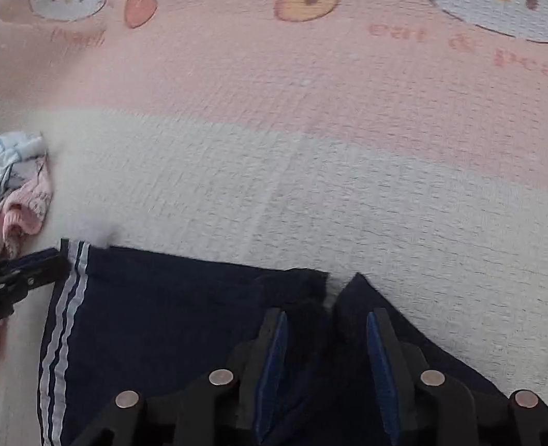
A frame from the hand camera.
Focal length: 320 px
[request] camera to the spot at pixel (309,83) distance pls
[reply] 275 mm.
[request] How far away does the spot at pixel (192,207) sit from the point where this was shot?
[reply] 252 mm.
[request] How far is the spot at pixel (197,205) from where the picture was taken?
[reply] 252 mm.
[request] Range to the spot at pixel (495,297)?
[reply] 160 mm.
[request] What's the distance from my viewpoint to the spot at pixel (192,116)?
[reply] 298 mm.
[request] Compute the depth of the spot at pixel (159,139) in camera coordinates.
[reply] 297 mm.
